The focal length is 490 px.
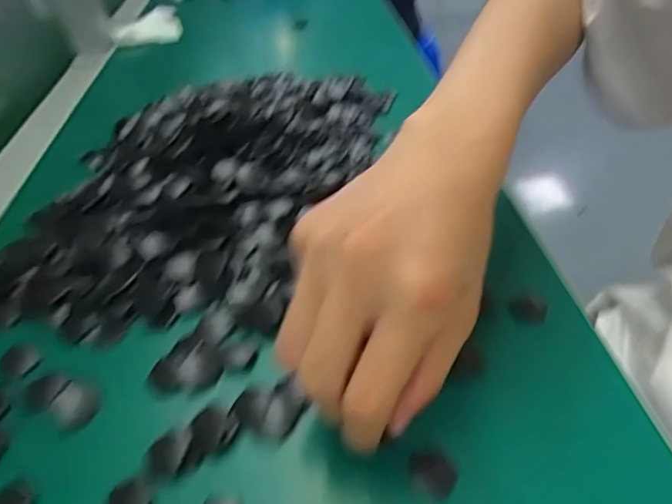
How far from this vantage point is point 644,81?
306 mm

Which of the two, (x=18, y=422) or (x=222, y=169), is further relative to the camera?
(x=222, y=169)

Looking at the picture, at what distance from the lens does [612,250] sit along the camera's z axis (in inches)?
18.27

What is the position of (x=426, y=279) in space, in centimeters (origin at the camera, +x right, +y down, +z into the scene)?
(3.1, 0.9, 16.4)

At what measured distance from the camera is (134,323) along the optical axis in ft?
0.881

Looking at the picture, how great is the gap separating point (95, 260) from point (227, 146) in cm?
12.0

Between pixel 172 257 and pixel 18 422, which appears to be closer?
pixel 18 422

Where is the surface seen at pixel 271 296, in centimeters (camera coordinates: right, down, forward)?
(-3.4, 2.3, 26.4)

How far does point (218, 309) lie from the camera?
267mm

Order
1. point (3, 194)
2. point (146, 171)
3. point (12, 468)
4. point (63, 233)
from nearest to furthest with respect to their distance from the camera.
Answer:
point (12, 468) < point (63, 233) < point (146, 171) < point (3, 194)

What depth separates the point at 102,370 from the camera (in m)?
0.252

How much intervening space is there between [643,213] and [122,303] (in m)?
0.450

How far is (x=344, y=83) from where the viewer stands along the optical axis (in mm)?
458

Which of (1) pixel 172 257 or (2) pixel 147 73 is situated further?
(2) pixel 147 73

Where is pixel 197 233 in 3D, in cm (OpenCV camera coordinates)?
(-8.1, -1.1, 29.9)

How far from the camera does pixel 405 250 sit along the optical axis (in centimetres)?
16.8

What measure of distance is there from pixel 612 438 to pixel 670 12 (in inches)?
9.40

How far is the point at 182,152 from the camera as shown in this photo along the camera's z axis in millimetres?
367

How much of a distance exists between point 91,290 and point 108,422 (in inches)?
3.37

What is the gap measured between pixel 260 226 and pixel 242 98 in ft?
0.615

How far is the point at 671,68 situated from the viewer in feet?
0.973

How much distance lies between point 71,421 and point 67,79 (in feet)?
1.778

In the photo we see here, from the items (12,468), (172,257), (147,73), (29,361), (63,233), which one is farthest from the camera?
(147,73)
